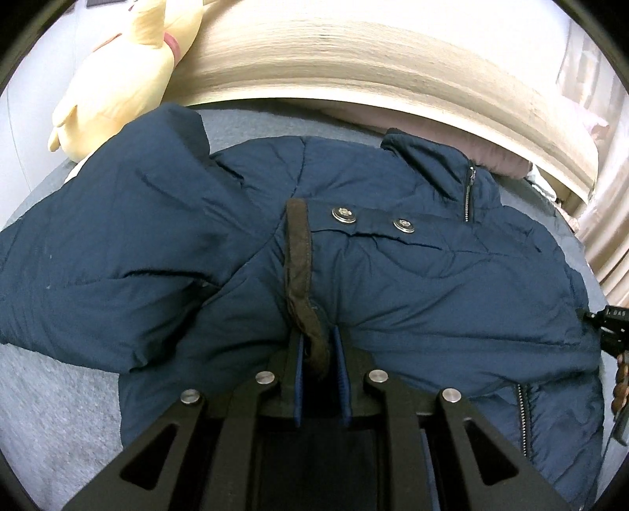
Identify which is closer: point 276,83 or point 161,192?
point 161,192

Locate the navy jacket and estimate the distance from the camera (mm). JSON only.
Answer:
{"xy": [393, 275], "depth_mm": 130}

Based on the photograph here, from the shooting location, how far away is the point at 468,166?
0.688 ft

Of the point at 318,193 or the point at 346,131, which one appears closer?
the point at 318,193

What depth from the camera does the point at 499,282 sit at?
0.456ft

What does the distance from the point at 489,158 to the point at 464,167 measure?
300 millimetres

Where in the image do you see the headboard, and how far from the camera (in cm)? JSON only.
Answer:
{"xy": [354, 70], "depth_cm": 26.9}

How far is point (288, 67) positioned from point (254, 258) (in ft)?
1.121

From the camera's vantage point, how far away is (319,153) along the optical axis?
0.643ft

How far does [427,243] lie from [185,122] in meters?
0.182

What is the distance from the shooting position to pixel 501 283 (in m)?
0.138

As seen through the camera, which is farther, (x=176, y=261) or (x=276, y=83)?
(x=276, y=83)

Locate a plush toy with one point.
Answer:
[125, 66]

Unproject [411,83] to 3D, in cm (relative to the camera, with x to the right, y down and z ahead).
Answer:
(15.0, -28.8, 26.8)

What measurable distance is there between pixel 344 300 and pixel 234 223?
7.1 centimetres

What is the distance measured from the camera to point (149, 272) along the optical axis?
0.089m

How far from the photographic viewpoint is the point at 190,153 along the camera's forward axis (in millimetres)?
112

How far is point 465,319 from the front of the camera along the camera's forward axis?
120 mm

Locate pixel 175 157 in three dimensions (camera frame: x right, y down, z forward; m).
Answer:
(-0.076, -0.062, 0.106)

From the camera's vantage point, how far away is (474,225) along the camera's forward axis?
0.589 feet
